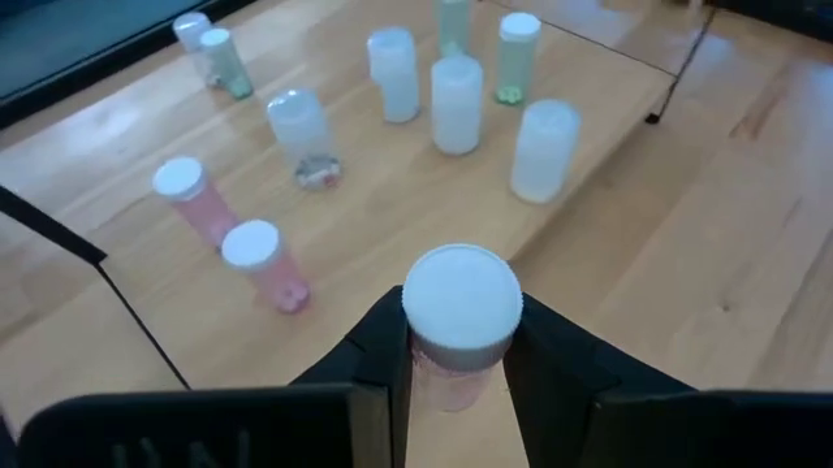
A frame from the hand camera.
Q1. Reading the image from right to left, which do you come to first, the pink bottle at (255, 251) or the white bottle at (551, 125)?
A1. The white bottle.

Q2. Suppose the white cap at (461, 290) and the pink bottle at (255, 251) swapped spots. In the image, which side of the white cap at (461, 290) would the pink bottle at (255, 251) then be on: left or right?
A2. Right.

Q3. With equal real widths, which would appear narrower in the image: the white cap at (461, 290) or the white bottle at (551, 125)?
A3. The white bottle.

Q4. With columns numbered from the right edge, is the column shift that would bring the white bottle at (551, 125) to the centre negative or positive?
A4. Positive.

